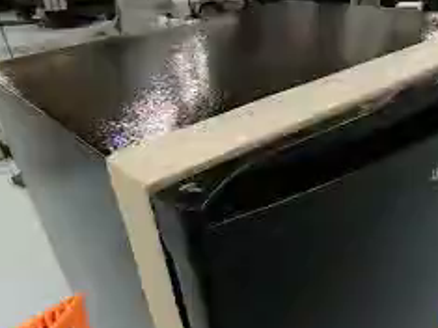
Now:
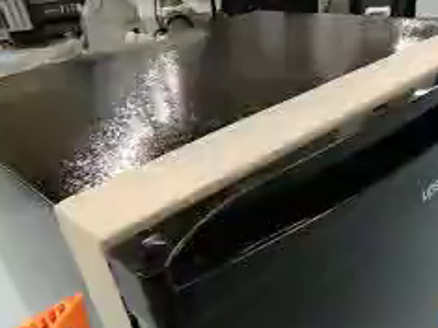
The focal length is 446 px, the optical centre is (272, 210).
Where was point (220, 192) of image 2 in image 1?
[252, 152]
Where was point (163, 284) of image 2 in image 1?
[199, 221]
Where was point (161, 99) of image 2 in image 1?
[198, 75]
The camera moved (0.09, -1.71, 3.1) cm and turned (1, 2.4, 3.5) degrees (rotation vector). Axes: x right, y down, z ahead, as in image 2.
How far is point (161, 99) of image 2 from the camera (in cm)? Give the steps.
Match in image 1: (198, 75)
Lens distortion: small
Without the rotation = (198, 75) rotated by (-1, -2.4, -3.5) degrees = (171, 88)
Disparity in y = 88 − 99 = -11 px
Pixels from centre = 88 − 210 = -122 px
Depth = (focal length × move down − pixels from centre × move ahead) / disparity = (446 × (-1.71) − (-122) × 3.1) / (-11) = (-762.66 − (-378.2)) / (-11) = -384.46 / (-11) = 35.0 cm
